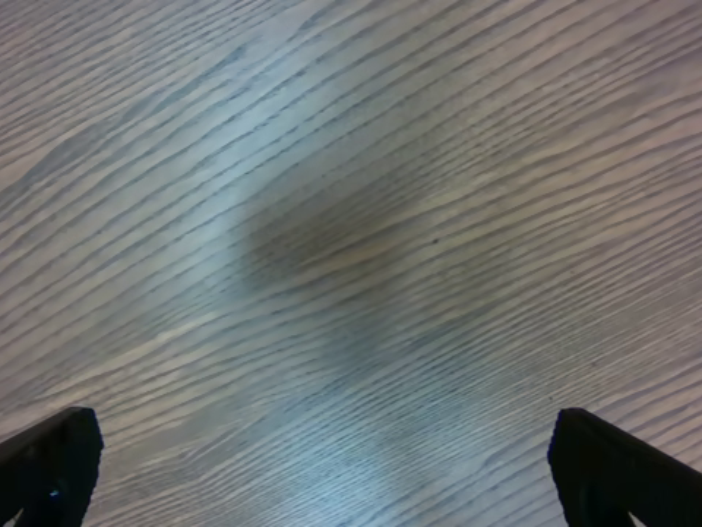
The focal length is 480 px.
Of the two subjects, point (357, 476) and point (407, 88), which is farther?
point (357, 476)

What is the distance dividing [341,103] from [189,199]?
0.099m

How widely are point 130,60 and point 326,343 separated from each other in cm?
18.9

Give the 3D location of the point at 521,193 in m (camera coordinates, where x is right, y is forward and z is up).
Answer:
(0.096, 0.277, 0.040)

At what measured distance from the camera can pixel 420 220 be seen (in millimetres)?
274

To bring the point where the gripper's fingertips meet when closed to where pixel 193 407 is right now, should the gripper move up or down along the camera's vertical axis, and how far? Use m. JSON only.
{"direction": "down", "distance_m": 0.053}

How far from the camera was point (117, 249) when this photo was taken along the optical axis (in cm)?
25.9

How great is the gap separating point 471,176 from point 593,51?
0.092 m

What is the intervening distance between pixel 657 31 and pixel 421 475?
290 mm

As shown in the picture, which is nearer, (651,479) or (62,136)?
(651,479)

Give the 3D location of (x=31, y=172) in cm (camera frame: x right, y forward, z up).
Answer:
(-17.5, 24.6, 5.0)

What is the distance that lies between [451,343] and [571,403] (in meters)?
0.089

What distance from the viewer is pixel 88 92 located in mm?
242

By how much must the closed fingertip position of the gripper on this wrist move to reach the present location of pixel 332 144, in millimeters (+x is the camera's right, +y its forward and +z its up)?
(-3, 166, 100)

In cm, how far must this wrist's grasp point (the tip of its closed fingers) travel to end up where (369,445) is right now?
22.0

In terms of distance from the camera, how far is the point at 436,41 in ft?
0.837

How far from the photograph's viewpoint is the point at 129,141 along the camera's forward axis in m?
0.248

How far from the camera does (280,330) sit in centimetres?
27.8

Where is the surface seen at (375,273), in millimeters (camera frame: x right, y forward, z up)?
(13, 277, -6)

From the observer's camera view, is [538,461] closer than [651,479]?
No

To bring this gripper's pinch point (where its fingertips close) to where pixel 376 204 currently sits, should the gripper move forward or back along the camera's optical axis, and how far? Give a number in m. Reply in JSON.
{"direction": "forward", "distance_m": 0.175}

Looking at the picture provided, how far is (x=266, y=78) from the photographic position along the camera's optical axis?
25.0 centimetres

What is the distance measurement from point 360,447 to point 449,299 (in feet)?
0.355

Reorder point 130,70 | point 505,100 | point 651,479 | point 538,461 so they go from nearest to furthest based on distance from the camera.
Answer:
point 651,479
point 130,70
point 505,100
point 538,461

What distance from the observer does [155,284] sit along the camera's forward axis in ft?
0.870

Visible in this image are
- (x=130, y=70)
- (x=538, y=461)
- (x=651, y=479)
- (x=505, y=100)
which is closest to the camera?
(x=651, y=479)

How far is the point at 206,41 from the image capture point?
0.243 m
